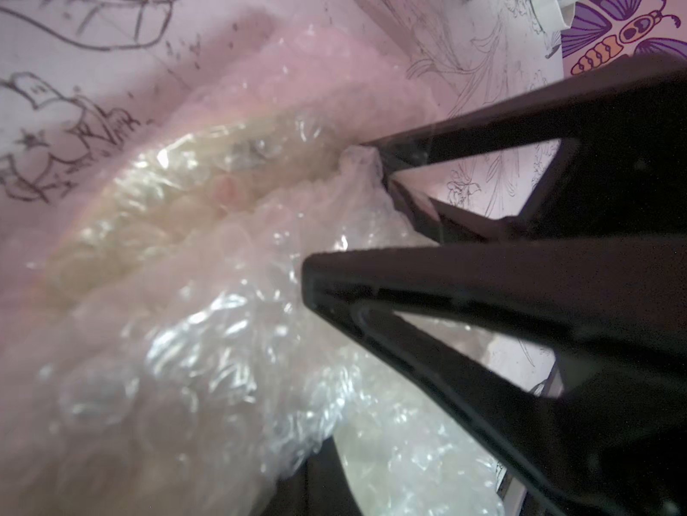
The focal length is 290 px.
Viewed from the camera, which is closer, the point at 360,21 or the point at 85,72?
the point at 85,72

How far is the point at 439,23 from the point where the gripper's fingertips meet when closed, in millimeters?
216

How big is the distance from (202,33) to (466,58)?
19.5cm

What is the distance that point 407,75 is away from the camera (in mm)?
156

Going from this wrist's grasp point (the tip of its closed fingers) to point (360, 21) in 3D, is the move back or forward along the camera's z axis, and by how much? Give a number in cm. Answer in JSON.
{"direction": "forward", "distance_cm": 3.5}

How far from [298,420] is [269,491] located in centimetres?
1.6

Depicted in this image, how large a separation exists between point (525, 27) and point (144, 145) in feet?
1.28

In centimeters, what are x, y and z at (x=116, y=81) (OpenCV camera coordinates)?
(-5.7, -4.1, 6.5)

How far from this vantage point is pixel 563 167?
3.30 inches

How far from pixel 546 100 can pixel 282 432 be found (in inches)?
3.82

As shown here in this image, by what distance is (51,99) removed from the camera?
56 mm

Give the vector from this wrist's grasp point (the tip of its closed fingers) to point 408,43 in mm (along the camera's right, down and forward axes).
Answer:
(46, -157, 64)

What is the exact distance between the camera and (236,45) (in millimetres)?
87

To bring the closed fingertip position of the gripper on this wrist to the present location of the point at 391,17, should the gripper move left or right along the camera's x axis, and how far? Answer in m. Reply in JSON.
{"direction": "right", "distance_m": 0.035}

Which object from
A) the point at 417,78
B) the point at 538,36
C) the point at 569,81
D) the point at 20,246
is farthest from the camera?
the point at 538,36

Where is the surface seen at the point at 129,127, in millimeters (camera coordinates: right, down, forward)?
(-55, -31, 67)

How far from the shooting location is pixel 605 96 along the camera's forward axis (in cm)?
6.9

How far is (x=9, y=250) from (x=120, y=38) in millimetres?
54

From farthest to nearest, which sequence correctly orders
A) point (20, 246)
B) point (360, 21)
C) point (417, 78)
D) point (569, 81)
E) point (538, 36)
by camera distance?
point (538, 36)
point (417, 78)
point (360, 21)
point (569, 81)
point (20, 246)

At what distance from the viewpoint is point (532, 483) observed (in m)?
0.07

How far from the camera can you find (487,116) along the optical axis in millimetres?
79

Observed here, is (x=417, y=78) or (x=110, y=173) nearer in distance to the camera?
(x=110, y=173)

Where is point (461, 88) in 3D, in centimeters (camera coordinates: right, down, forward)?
(7.8, -10.8, 20.6)

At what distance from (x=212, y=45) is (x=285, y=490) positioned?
0.11m

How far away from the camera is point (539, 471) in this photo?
69mm

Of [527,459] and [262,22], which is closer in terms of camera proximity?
[527,459]

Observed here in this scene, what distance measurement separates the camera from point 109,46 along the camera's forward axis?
6.4cm
